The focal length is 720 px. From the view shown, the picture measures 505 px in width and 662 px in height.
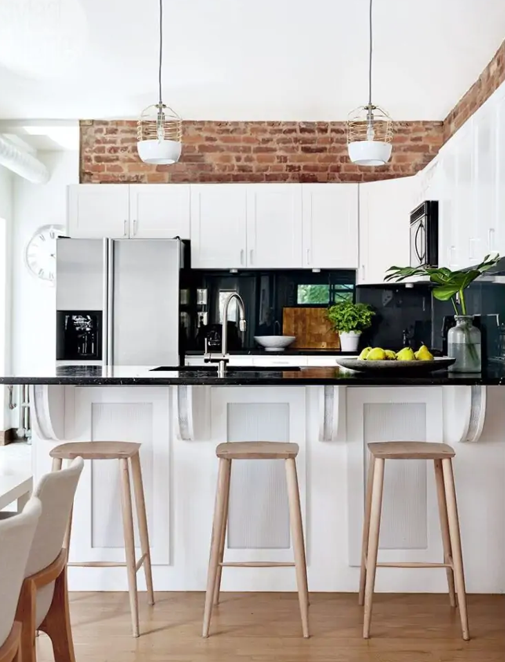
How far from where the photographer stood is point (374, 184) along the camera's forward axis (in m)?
5.60

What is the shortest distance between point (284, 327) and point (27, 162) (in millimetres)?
2821

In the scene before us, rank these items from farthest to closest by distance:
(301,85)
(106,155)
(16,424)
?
1. (16,424)
2. (106,155)
3. (301,85)

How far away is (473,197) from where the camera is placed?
3.80 metres

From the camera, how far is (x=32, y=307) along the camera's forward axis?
25.1 ft

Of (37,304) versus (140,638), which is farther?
(37,304)

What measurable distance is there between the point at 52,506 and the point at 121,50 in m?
3.40

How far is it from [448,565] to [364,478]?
1.80ft

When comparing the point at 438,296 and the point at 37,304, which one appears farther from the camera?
the point at 37,304

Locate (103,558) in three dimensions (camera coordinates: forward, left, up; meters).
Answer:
(3.28, 0.67, -1.03)

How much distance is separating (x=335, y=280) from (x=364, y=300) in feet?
0.96

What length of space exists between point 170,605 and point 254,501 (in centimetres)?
58

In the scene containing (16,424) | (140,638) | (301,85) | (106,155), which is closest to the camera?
(140,638)

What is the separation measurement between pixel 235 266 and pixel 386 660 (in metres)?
3.56

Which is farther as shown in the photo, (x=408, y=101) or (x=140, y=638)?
(x=408, y=101)

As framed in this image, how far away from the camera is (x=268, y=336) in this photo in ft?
19.1

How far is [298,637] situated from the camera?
112 inches

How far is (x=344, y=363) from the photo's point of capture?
3.18 m

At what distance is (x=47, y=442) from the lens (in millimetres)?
3301

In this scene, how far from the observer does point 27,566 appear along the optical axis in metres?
1.85

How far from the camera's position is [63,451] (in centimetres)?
299

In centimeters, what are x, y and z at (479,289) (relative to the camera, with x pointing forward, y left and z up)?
(447, -141, 26)

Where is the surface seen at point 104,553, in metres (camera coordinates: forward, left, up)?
(3.27, 0.67, -1.01)
